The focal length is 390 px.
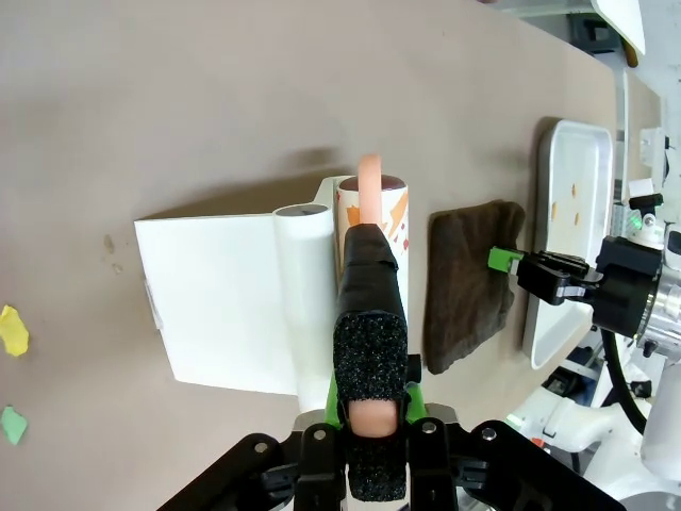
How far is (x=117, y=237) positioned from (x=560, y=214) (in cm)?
54.5

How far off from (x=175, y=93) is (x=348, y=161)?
126mm

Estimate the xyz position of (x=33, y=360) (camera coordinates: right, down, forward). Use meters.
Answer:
(-0.174, 0.056, 0.164)

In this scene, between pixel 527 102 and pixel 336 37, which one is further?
pixel 527 102

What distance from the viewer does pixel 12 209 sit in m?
0.143

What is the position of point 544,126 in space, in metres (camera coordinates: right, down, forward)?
(0.259, -0.172, 0.423)

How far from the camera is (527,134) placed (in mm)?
400

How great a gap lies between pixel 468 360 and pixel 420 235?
19.3 centimetres

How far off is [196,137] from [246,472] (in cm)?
17.4

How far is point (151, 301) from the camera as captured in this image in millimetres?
201

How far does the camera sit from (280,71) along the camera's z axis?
0.214 meters

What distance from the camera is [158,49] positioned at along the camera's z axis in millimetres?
168

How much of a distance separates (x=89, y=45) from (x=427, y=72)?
0.248 metres

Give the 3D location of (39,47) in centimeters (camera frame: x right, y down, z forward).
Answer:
(-15.1, -10.7, 12.8)

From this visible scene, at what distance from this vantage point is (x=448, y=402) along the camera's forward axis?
42.9cm

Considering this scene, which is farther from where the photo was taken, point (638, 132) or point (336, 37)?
point (638, 132)

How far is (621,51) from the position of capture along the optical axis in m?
2.322

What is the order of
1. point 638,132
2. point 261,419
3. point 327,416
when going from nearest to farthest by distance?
point 327,416, point 261,419, point 638,132

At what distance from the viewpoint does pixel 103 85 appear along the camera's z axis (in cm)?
15.7

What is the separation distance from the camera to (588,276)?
307 mm

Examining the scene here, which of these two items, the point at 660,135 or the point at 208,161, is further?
the point at 660,135

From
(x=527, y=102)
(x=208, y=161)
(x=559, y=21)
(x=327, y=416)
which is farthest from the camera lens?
(x=559, y=21)

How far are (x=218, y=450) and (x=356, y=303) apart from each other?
8.78 inches
